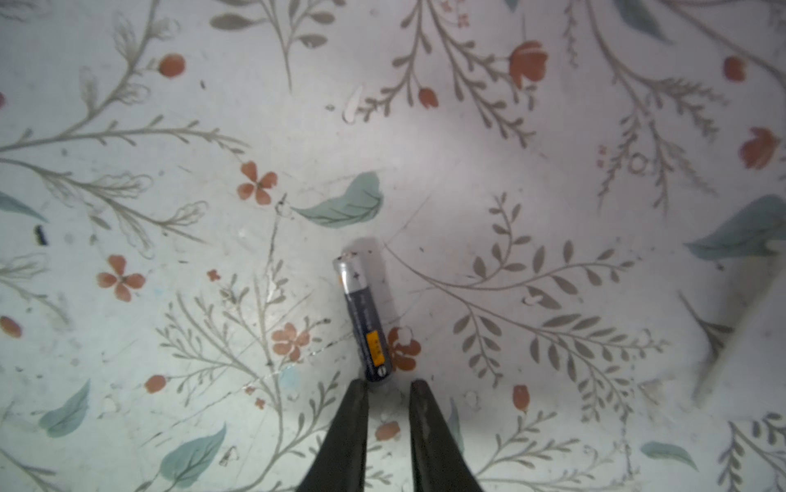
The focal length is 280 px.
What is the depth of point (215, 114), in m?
0.08
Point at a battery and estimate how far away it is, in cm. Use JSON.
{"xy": [367, 325], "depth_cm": 9.1}
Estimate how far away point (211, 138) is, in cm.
8.3
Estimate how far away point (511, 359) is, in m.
0.10
